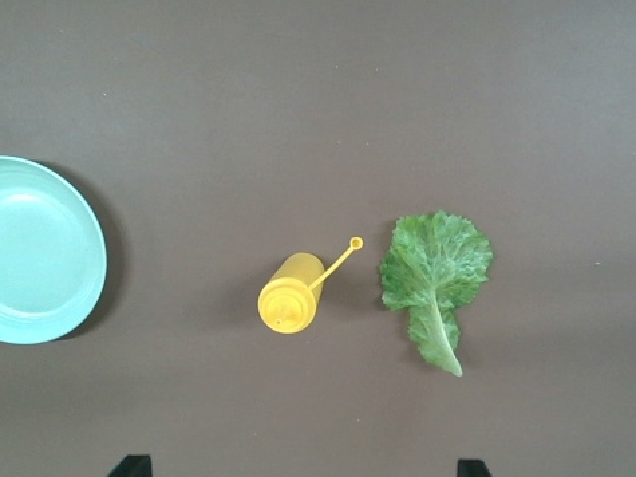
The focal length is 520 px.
**Question:** Is the green lettuce leaf more or less of a hazard to an arm working on the right side of the view than to one on the left?
[a] more
[b] less
**Answer:** a

**Question:** If the green lettuce leaf and the yellow squeeze bottle at pixel 288,300 got mixed up and traded places, where would the green lettuce leaf sit relative to the yellow squeeze bottle at pixel 288,300 afterward, right or left?
[a] right
[b] left
**Answer:** b

